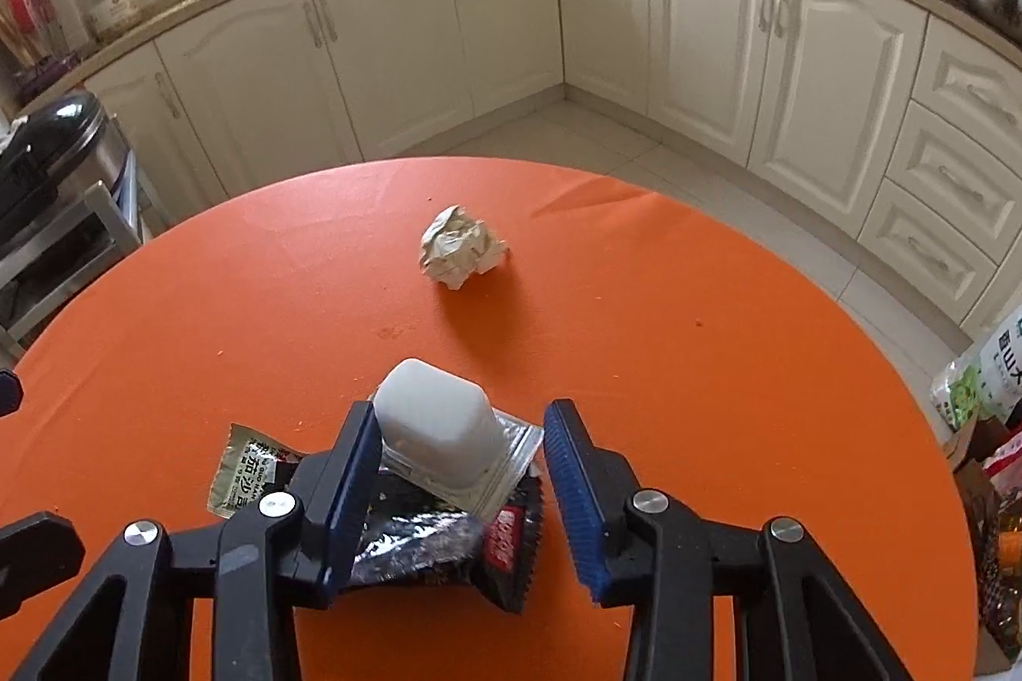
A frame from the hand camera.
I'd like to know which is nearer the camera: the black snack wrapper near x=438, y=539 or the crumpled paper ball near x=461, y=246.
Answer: Closer: the black snack wrapper
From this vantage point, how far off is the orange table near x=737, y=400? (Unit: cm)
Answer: Around 15 centimetres.
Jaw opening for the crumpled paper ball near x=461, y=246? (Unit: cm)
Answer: Approximately 3 centimetres.
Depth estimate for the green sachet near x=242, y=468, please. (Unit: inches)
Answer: 6 inches, roughly.
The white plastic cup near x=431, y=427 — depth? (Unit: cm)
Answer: Estimated at 11 centimetres.
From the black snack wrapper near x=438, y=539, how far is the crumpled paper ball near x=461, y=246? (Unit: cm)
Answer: Roughly 12 centimetres.
